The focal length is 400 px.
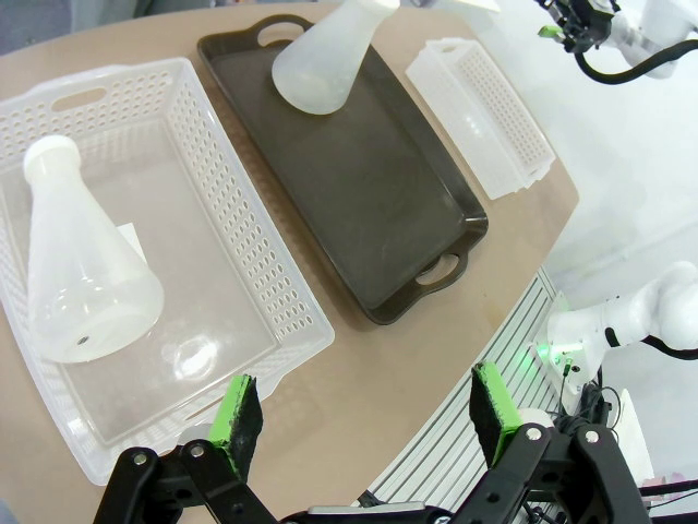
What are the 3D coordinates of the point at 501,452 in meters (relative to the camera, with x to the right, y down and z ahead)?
(0.045, 0.054, 0.101)

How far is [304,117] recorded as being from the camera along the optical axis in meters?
0.455

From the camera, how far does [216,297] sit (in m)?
0.340

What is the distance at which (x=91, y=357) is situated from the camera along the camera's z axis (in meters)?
0.230

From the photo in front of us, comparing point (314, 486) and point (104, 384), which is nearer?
point (104, 384)

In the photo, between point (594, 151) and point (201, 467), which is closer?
point (201, 467)

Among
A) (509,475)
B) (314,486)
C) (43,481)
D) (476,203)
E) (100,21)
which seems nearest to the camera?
(509,475)

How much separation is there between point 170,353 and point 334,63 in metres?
0.343

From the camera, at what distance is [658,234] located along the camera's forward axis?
47.70 inches

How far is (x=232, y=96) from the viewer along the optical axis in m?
0.407

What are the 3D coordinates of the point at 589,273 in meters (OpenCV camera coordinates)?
(1.050, 0.026, 1.501)

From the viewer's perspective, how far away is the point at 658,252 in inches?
48.83

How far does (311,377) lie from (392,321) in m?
0.101

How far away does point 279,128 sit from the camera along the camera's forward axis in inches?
16.98

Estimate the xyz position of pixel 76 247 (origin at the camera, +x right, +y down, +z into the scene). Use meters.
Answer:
(-0.178, -0.013, 0.217)

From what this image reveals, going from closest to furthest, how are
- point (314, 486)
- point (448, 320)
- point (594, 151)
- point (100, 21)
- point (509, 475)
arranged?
point (509, 475)
point (314, 486)
point (448, 320)
point (100, 21)
point (594, 151)

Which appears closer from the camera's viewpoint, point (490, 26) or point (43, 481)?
point (43, 481)

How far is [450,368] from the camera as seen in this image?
470 millimetres

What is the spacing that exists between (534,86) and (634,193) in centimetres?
56.4

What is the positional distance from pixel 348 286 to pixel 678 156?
1421 mm

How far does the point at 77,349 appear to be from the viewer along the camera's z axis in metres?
0.216

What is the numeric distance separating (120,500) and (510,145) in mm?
819

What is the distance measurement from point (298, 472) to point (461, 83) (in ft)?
2.404
